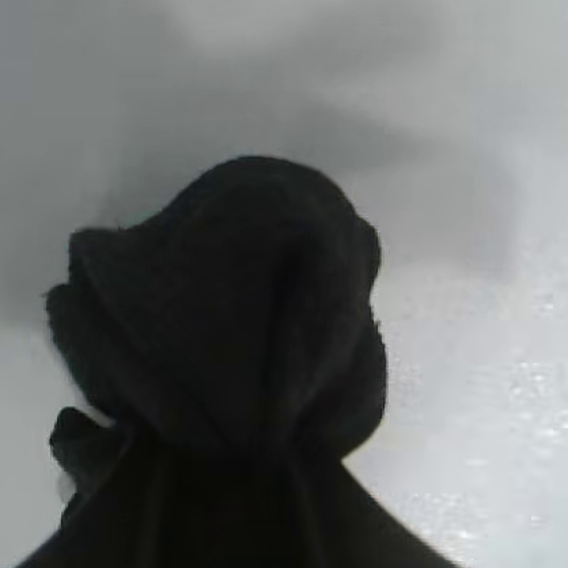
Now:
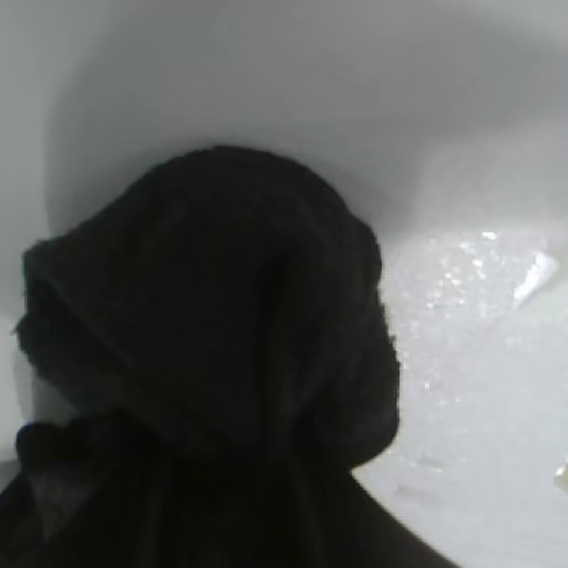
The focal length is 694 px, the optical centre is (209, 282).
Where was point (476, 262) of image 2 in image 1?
hidden
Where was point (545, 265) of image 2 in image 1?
hidden
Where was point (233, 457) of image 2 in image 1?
moved
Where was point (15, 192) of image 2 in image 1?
out of view
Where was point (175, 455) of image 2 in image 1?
on the gripper
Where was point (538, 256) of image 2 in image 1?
hidden
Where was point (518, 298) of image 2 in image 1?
hidden
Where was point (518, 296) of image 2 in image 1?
hidden
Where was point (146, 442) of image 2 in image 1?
on the gripper
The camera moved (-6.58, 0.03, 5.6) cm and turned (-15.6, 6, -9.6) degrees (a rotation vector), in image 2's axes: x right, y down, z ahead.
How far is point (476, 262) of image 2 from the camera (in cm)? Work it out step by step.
Match in image 1: hidden, so can't triangulate
Estimated depth: about 12.1 cm
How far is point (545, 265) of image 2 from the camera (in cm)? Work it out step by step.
Match in image 1: hidden, so can't triangulate
Estimated depth: about 11.9 cm
